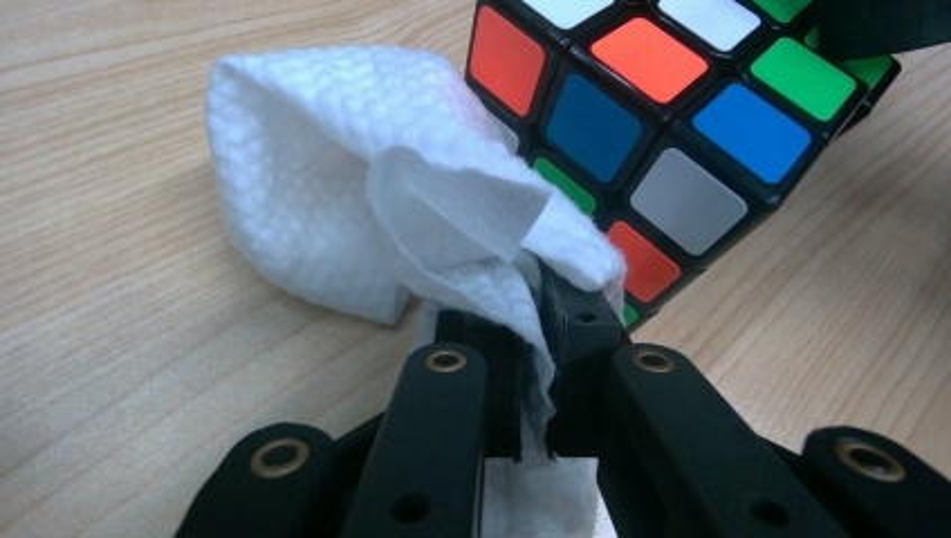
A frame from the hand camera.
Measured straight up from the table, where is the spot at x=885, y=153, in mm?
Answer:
0 millimeters
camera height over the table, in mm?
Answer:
103 millimeters
